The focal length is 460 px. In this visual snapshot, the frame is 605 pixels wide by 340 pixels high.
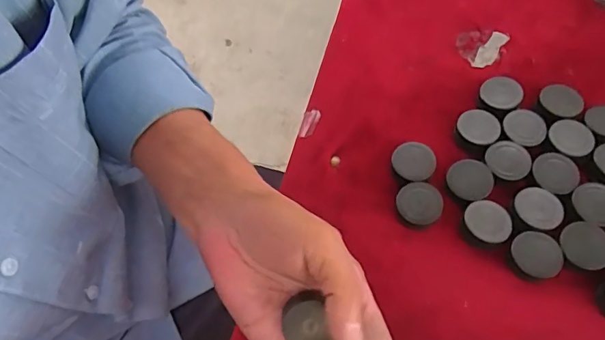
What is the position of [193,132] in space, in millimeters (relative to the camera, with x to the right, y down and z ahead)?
(-75, -26, 319)

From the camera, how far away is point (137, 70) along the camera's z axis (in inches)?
13.67

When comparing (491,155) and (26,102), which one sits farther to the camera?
(491,155)

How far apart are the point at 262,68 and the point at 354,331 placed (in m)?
1.174

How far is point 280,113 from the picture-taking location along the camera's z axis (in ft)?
4.233

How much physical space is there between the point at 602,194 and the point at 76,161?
0.363m

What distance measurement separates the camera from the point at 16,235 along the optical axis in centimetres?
28.4

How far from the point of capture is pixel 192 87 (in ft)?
1.173

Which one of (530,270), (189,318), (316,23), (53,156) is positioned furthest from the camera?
(316,23)

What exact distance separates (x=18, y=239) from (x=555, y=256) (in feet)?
1.142

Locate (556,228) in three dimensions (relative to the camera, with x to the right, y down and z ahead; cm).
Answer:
(17.6, 4.0, 32.1)

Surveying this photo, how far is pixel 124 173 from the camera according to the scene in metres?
0.407

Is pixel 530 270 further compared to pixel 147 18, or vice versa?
pixel 147 18

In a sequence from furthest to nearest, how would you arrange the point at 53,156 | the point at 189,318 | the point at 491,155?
the point at 189,318, the point at 491,155, the point at 53,156

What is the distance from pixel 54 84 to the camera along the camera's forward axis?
257 millimetres

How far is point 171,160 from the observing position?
1.016 feet

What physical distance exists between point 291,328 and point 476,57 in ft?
0.950

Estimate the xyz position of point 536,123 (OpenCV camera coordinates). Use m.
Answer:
(0.182, -0.036, 0.362)

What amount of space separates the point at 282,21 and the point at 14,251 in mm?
1185

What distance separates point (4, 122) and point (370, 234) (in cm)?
24.0

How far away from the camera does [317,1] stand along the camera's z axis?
4.410ft

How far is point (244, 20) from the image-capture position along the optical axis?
139.8cm

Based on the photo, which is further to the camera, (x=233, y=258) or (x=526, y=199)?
(x=526, y=199)
